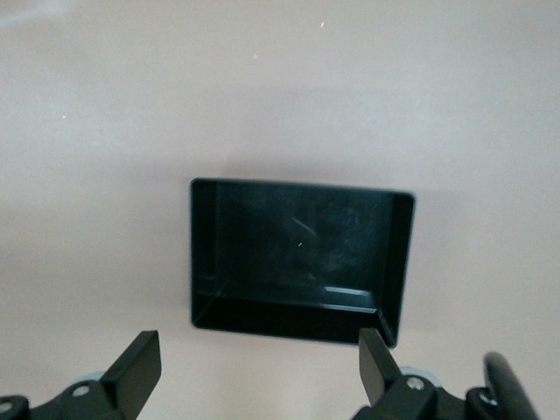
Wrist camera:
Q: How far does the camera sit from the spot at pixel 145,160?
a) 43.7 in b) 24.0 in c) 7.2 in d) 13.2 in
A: b)
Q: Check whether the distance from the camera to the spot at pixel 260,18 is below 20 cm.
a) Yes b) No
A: b)
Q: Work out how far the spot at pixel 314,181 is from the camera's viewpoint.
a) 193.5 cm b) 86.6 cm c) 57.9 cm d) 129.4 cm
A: c)
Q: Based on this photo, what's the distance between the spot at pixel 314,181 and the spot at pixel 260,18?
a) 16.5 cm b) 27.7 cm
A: b)
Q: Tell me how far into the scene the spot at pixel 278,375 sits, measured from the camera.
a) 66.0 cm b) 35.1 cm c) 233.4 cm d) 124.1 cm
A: a)
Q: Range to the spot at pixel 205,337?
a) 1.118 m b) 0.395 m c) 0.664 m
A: c)
